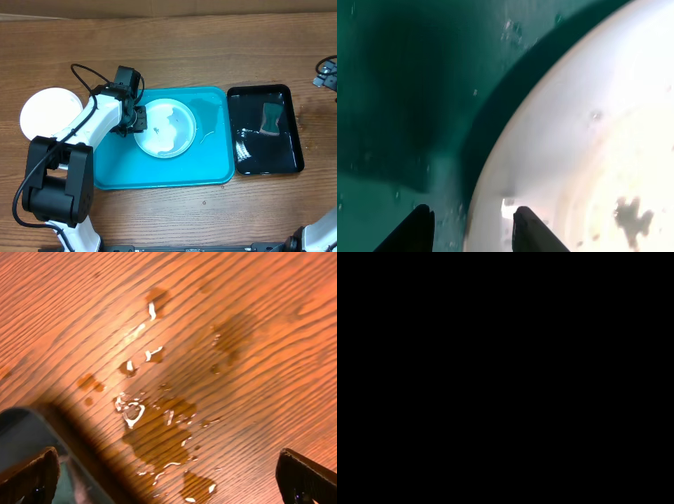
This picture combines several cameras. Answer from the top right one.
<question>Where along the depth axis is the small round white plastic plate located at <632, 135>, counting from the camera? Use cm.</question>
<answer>10.5 cm</answer>
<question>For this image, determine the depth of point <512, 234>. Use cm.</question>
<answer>11.4 cm</answer>
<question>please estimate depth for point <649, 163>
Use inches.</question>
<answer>4.3 in</answer>
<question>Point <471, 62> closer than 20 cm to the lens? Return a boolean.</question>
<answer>True</answer>
